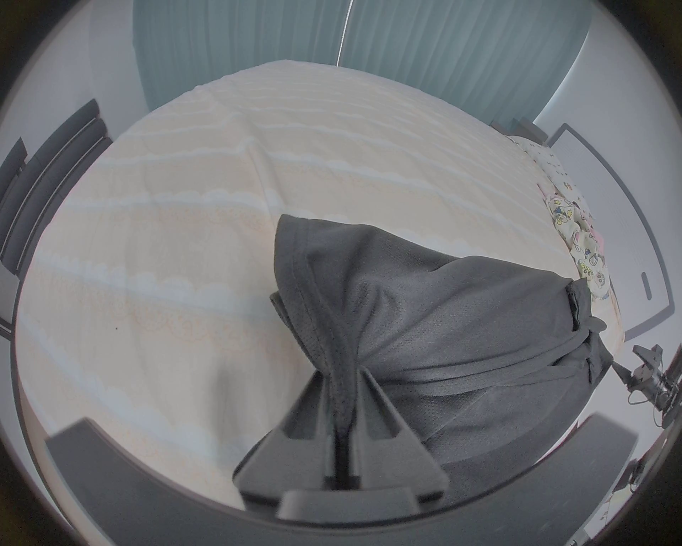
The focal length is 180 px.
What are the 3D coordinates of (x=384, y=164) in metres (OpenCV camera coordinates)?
(0.050, -0.119, 0.182)

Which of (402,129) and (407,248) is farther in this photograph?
(402,129)

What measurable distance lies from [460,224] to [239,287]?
202 mm

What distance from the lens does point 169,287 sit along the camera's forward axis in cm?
8.6

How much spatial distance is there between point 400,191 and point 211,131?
23.9 cm

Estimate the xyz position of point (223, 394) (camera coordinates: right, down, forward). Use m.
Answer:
(-0.056, 0.059, 0.071)

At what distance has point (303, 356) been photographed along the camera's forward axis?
88 mm

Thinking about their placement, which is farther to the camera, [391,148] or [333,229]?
[391,148]

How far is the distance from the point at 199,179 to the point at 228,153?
43 millimetres

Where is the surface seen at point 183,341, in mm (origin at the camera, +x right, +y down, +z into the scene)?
(-83, 36, 76)

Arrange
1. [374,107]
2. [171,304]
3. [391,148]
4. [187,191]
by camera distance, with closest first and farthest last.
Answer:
[171,304], [187,191], [391,148], [374,107]

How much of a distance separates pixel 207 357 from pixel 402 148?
29.3 cm

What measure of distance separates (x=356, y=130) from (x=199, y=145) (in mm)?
195

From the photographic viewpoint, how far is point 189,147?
0.15m

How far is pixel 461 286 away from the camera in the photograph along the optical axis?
4.84 inches

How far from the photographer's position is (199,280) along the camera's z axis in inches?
3.64

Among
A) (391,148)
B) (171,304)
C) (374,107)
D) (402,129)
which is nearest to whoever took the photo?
(171,304)

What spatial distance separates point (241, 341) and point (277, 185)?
4.54 inches

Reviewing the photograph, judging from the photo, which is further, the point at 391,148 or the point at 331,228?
the point at 391,148

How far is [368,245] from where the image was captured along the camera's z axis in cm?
12.1

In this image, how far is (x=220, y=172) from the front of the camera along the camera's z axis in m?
0.13

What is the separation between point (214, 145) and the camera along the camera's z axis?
15.2 cm

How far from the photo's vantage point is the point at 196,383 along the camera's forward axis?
0.07m
